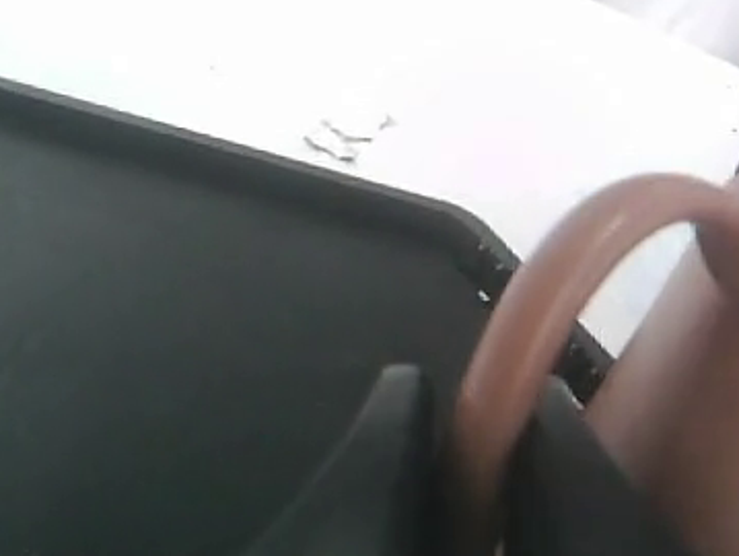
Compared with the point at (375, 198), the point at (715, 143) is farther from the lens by 0.118m.
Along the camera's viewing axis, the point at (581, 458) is 0.096m out.
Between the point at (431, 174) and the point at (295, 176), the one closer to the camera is the point at (295, 176).
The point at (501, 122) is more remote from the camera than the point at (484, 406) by 0.311m.
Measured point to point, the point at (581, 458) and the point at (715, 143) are 0.371m apart.
